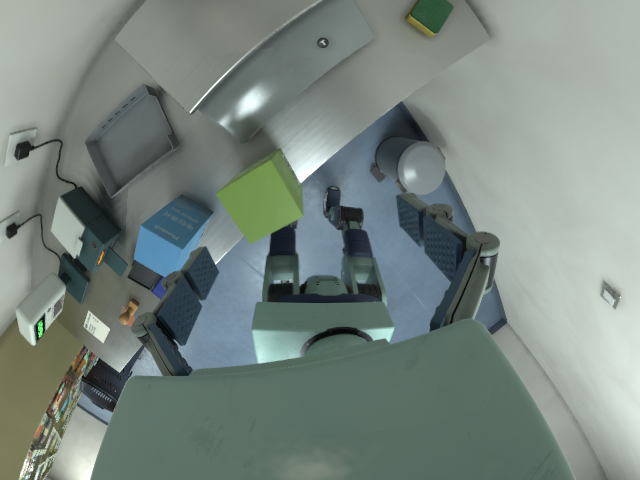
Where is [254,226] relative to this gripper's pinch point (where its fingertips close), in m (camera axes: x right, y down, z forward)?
(-0.074, -0.015, 0.149)

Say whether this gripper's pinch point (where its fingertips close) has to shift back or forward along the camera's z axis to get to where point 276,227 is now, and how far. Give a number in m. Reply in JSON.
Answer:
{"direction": "forward", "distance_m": 0.152}

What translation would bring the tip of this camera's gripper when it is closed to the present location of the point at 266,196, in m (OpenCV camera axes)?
(-0.054, -0.052, 0.132)

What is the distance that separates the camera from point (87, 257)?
39.8cm

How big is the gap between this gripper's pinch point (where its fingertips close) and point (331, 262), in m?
1.459

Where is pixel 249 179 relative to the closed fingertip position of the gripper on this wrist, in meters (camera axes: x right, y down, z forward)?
(-0.074, -0.072, 0.120)

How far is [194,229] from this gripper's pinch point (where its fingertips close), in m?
0.289

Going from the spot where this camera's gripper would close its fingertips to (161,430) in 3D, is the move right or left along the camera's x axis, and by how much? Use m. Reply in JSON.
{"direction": "left", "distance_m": 0.020}

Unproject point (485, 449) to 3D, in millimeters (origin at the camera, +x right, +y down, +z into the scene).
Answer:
(24, 30, 21)

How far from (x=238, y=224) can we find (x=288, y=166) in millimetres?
149

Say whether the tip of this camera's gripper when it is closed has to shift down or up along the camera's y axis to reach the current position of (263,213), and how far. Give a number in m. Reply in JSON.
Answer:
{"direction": "up", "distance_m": 0.031}

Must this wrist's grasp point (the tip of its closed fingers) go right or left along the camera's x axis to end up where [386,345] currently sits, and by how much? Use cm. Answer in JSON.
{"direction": "right", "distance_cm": 2.7}

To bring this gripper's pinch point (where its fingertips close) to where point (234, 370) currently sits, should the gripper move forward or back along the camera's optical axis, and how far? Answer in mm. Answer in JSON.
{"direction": "back", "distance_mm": 117}

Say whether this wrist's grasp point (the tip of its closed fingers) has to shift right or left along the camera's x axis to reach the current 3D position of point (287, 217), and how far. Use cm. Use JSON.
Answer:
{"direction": "left", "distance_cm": 2.9}

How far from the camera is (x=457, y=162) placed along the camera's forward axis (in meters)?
1.078

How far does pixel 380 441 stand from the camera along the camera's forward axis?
28mm

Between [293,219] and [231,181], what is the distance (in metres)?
0.101

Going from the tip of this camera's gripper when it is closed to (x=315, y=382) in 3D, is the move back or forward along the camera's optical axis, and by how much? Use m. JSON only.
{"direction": "back", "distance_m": 0.129}

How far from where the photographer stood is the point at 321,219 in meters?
1.476

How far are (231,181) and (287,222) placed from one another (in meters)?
0.097
